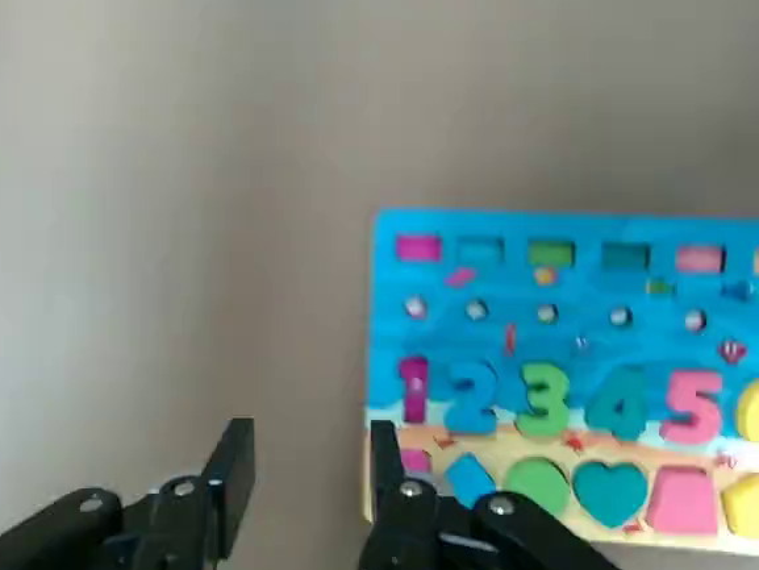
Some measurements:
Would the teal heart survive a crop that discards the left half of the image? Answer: yes
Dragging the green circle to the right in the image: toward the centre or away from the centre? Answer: away from the centre
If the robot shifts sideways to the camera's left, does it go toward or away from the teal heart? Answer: away from
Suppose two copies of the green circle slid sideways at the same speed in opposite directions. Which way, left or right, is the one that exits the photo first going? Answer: right
